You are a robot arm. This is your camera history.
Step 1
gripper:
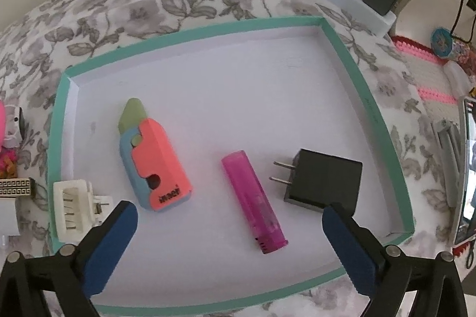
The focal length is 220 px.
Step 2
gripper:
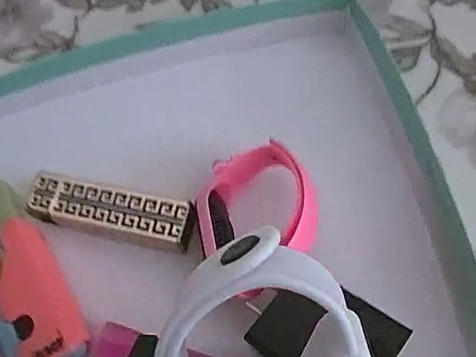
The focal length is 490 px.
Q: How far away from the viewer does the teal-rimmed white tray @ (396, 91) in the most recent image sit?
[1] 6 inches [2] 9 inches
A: [2] 9 inches
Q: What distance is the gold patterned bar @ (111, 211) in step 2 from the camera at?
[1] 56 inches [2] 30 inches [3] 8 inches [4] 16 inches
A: [3] 8 inches
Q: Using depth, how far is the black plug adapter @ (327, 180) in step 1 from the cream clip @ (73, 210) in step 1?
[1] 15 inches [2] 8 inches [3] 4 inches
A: [2] 8 inches
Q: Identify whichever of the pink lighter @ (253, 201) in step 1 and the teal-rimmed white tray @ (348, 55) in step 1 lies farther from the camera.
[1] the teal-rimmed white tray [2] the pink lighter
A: [1] the teal-rimmed white tray
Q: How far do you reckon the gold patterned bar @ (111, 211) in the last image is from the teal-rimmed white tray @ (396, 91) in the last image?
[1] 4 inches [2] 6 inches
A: [2] 6 inches
